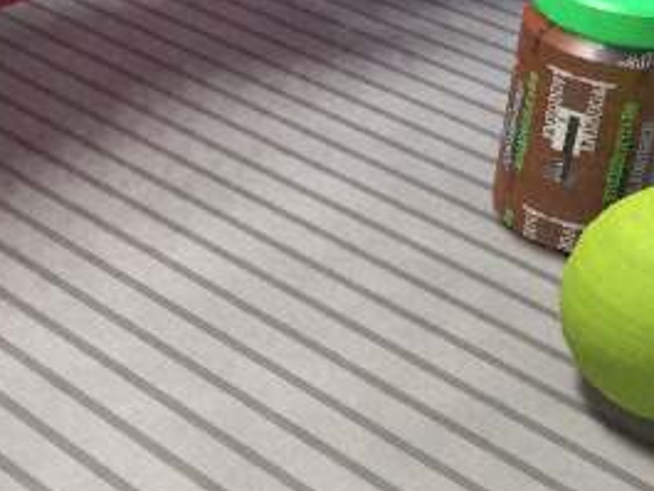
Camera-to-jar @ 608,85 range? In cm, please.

around 54.6 cm

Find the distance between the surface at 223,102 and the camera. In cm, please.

around 68.2 cm

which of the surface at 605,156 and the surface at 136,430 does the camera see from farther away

the surface at 605,156

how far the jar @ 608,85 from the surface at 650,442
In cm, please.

around 13.2 cm

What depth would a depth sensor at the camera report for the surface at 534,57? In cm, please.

around 56.3 cm

